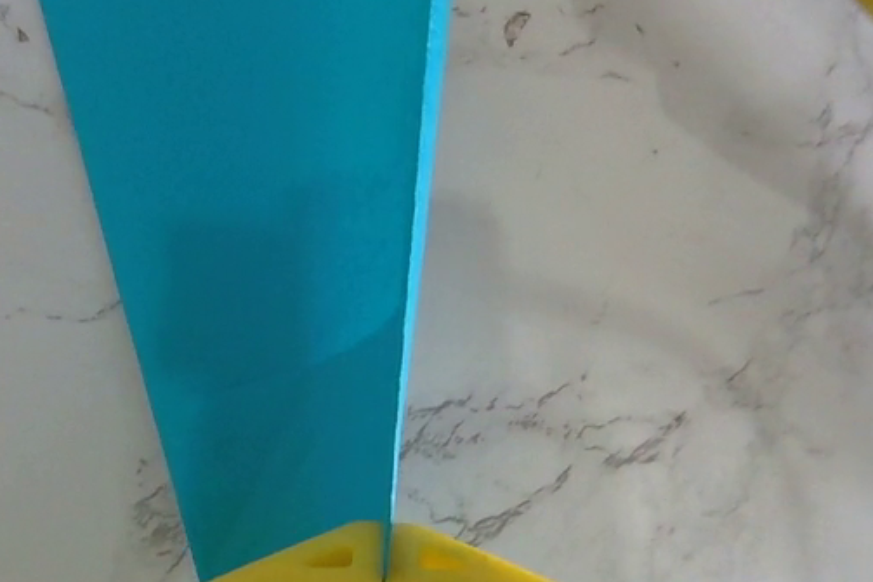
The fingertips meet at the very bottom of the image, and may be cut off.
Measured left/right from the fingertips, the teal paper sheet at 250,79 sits 2.7 centimetres to the left.
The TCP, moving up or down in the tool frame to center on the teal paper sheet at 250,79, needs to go 5.4 centimetres up.
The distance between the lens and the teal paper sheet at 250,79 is 13.0 centimetres.
